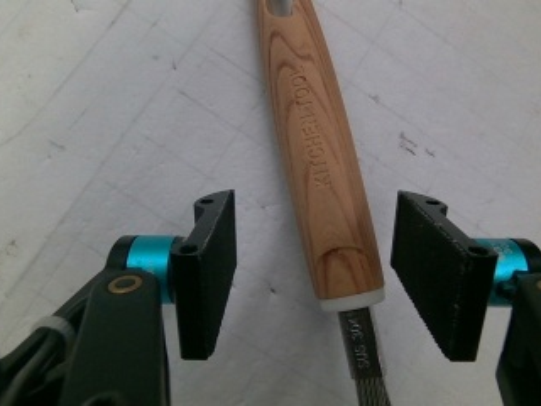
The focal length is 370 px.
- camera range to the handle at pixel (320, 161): 4.3 inches
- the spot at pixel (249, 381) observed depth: 4.6 inches
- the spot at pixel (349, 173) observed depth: 4.2 inches
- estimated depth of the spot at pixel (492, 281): 2.6 inches
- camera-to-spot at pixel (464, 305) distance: 2.7 inches
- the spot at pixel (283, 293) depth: 4.8 inches
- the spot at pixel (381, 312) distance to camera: 4.9 inches
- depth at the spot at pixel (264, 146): 4.9 inches
